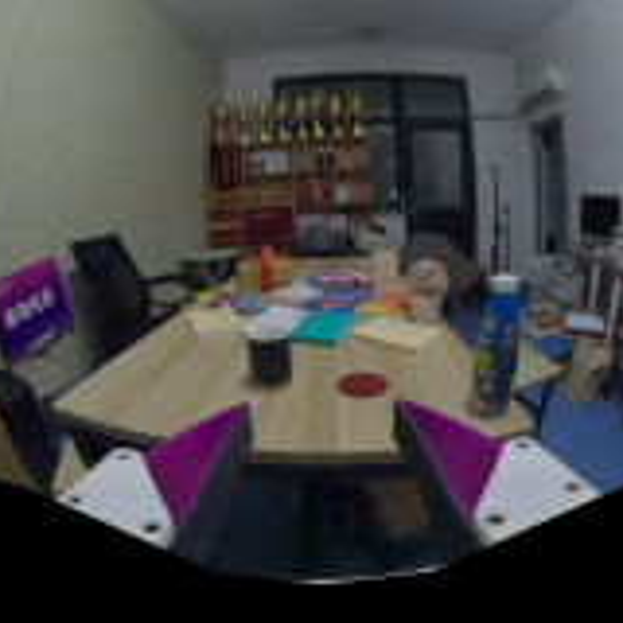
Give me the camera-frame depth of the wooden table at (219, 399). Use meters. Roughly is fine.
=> 0.56 m
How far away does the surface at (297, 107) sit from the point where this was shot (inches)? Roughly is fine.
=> 129 in
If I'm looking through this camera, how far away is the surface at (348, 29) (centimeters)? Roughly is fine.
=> 262 cm
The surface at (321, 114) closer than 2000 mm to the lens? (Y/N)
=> N
